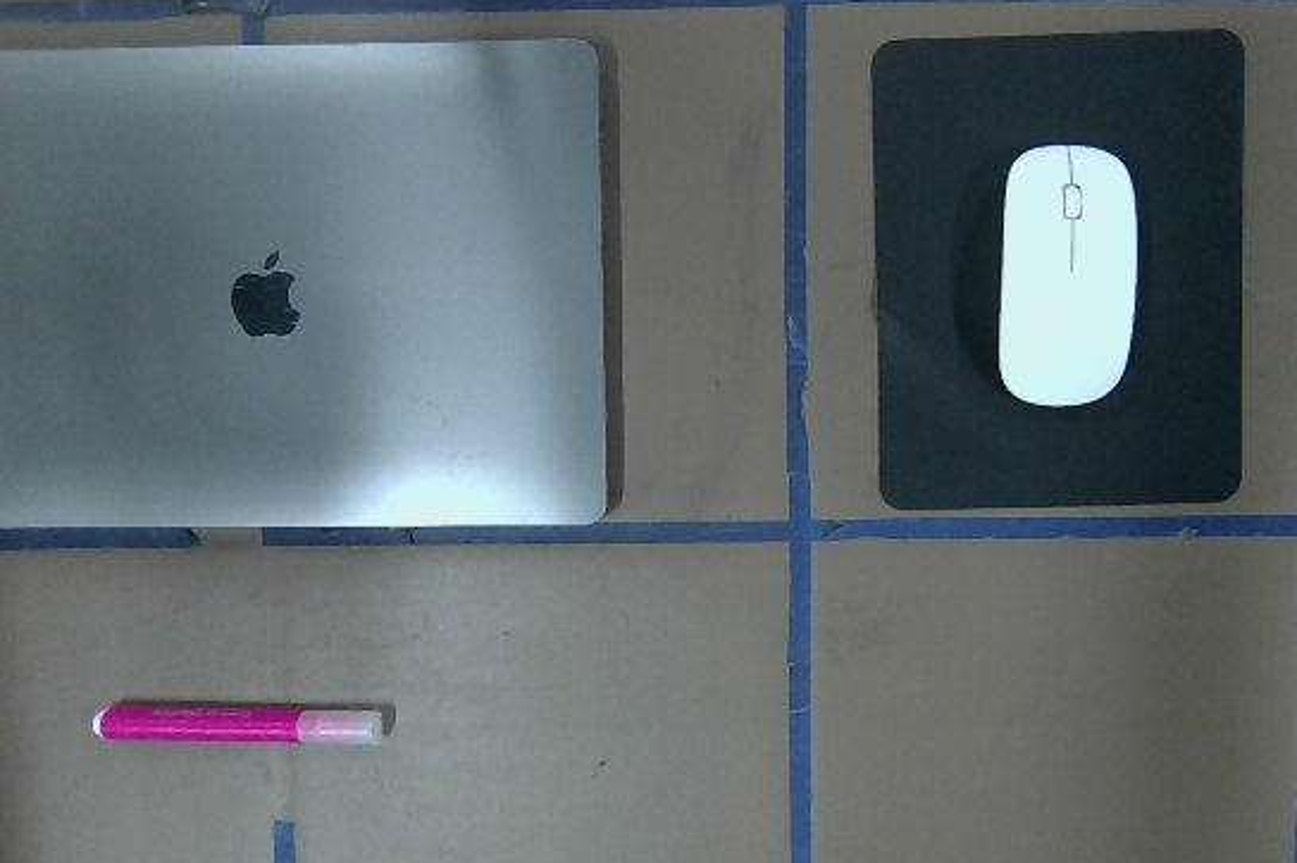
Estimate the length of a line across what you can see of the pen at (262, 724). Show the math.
Actual span ≈ 13.4 cm
Endpoints: (94, 721), (382, 727)
Apparent span = √((382 - 94)² + (727 - 721)²) = 288 px
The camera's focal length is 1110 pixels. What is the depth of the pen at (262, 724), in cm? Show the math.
Distance from the camera = focal length × actual span / apparent span = 1110 × 13.4 / 288 = 51.6 cm
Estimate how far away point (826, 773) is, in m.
0.524
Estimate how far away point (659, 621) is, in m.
0.519
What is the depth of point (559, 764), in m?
0.526
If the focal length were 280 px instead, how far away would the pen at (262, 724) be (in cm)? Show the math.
Distance from the camera = focal length × actual span / apparent span = 280 × 13.4 / 288 = 13.0 cm
